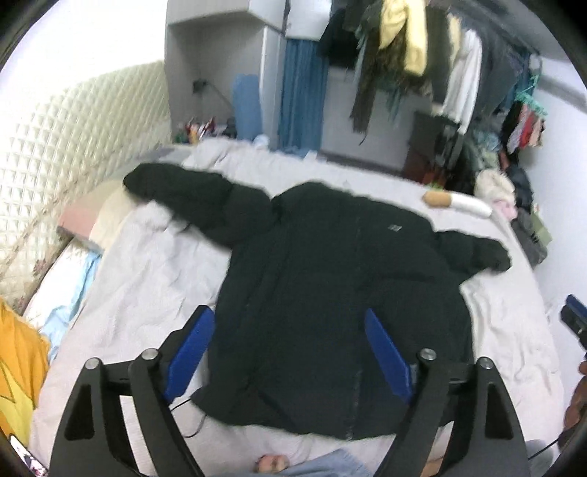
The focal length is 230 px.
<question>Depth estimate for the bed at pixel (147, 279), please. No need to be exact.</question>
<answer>That's 444 mm.</answer>
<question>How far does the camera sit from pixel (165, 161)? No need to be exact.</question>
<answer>Roughly 776 mm.</answer>
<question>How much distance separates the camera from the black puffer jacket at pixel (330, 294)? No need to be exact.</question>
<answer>459 mm or so.</answer>
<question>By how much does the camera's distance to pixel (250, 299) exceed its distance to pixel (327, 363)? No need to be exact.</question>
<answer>Pixel (250, 299) is 81 mm farther back.</answer>
